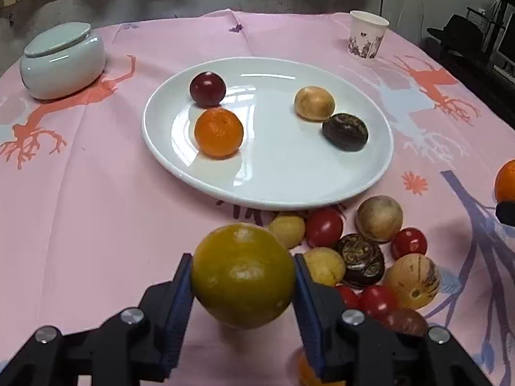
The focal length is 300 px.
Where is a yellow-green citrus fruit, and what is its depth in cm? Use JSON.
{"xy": [242, 275], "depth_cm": 9.2}
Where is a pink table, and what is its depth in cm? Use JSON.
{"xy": [49, 226], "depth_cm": 21.4}
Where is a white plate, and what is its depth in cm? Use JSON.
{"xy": [290, 188], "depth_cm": 25.3}
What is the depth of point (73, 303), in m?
0.17
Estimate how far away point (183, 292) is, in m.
0.09
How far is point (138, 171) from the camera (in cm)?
26.5
